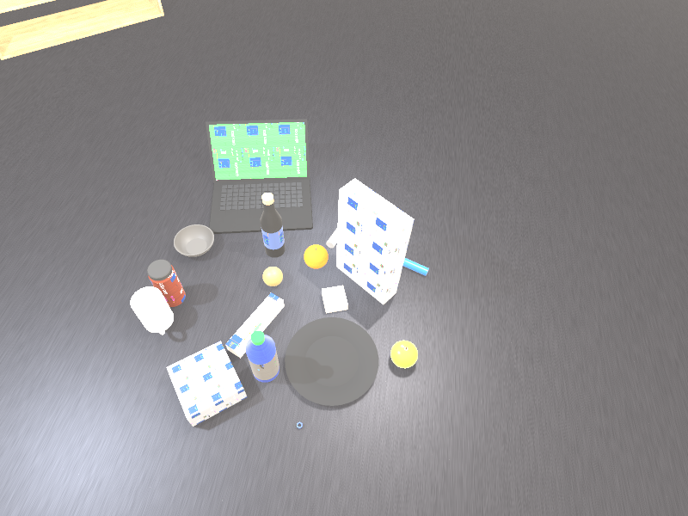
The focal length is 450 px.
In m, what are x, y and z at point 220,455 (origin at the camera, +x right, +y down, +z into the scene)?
(-0.280, 0.448, 1.024)

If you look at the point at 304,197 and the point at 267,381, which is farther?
the point at 304,197

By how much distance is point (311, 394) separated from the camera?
1101 mm

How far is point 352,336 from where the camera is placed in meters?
1.20

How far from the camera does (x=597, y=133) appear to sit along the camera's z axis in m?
1.76

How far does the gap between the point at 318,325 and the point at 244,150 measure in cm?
65.0

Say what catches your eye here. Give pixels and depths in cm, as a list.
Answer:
- jar (166,281): 114.4 cm
- box (334,298): 124.3 cm
- bottle (272,228): 124.4 cm

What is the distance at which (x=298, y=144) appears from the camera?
58.59 inches

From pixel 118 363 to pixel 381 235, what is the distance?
737mm

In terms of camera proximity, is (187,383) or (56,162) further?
(56,162)

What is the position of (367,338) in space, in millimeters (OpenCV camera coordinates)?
(63, 213, 1194)

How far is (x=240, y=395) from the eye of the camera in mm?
1072

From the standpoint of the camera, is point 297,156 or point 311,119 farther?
point 311,119

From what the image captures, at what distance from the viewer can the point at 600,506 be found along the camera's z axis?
0.99 meters

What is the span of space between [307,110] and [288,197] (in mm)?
485

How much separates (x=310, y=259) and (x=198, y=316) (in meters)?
0.34

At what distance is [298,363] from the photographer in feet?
3.77

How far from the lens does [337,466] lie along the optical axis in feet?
3.34
